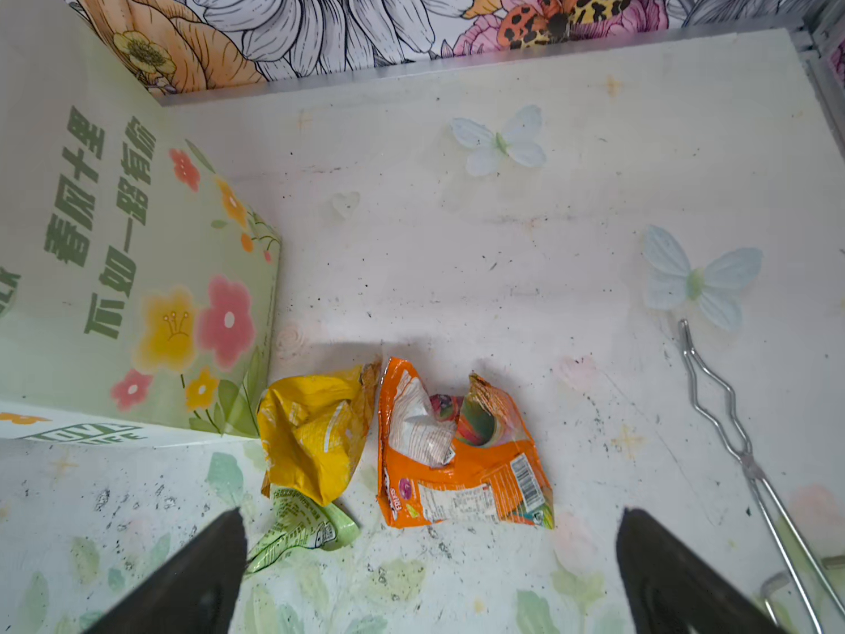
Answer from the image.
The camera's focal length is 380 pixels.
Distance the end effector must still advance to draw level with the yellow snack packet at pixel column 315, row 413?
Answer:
Still 171 mm.
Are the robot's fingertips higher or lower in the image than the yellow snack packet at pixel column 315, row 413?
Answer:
In the image, the robot's fingertips appear lower than the yellow snack packet at pixel column 315, row 413.
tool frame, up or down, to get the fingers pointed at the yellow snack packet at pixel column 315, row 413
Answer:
Go down.
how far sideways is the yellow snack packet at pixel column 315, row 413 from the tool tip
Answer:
Around 87 mm left.
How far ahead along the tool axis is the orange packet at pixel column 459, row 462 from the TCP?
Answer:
About 135 mm.
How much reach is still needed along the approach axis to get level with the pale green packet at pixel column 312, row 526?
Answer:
139 mm forward.
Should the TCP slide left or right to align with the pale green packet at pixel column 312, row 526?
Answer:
Left, that's it.
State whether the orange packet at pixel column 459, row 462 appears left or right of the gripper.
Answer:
Right!
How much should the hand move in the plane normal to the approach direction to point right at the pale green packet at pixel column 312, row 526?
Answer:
It's 92 mm left and 189 mm down in the gripper's frame.
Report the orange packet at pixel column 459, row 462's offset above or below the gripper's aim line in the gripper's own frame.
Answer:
The up/down offset of the orange packet at pixel column 459, row 462 from the tool axis, in the gripper's frame, is 121 mm down.
